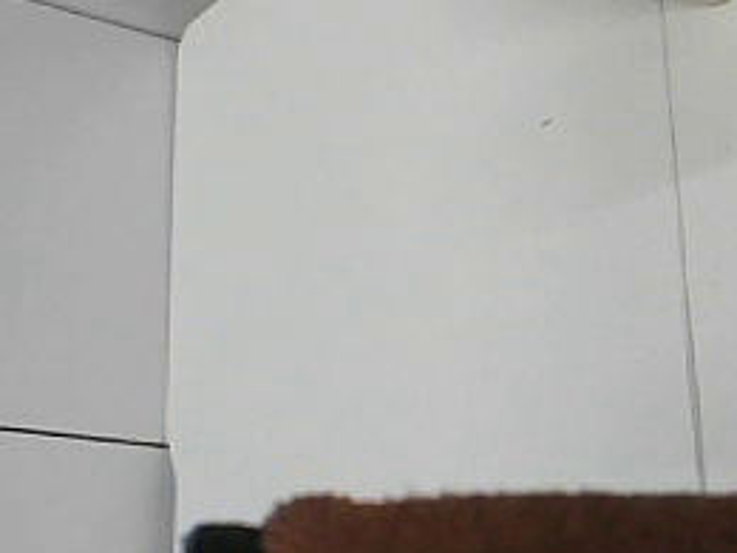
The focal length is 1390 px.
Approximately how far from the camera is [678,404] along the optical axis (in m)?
0.74

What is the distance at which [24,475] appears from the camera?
3.587 feet

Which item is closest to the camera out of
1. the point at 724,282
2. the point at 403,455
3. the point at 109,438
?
the point at 724,282

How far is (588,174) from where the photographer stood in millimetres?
819

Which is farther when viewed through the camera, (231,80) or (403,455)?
(231,80)

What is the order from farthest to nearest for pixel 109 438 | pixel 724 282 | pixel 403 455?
pixel 109 438
pixel 403 455
pixel 724 282

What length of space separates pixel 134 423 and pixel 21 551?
144 millimetres

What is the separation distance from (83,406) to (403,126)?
1.224 feet

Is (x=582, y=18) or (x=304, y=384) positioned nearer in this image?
(x=582, y=18)

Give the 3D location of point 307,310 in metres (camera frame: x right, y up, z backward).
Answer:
(-0.046, -0.025, -1.044)

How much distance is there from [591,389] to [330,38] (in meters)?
0.40

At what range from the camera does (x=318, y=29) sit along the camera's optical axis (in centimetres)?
108.2

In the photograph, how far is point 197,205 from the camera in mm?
1207

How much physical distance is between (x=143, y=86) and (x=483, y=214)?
18.34 inches

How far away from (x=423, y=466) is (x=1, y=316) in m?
0.40

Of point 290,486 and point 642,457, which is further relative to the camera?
point 290,486

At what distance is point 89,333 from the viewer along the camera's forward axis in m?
1.15

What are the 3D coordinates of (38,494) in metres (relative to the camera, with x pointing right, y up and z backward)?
(-0.262, -0.173, -1.097)

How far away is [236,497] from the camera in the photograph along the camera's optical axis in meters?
1.10

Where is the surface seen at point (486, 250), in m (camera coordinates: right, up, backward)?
(0.073, 0.016, -0.882)

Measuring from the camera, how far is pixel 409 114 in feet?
3.17

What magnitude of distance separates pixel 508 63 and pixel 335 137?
19.2cm

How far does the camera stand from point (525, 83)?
87.3 cm
